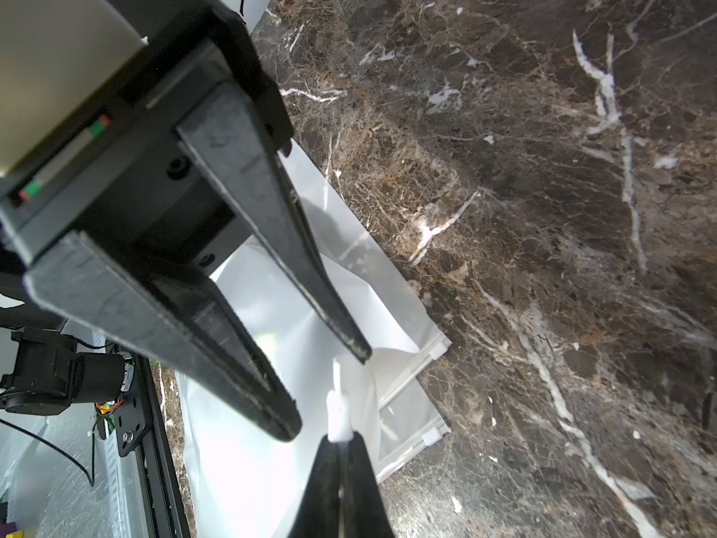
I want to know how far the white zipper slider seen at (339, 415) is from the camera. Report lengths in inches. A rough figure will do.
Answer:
3
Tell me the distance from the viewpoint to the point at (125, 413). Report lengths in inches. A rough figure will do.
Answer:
15
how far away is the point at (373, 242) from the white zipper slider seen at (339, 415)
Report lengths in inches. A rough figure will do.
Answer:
8
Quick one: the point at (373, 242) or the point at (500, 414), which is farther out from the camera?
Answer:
point at (373, 242)
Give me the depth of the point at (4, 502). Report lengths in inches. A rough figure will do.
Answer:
21
